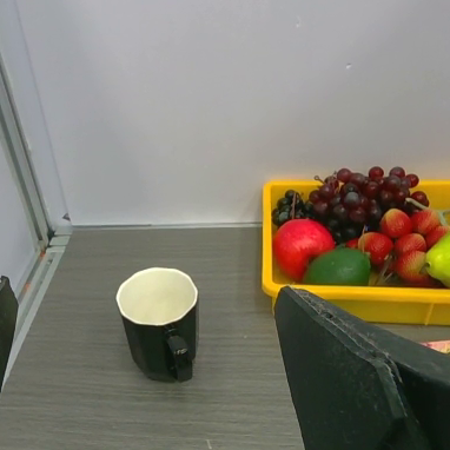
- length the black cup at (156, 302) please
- 0.121 m.
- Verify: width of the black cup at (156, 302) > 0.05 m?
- Yes.
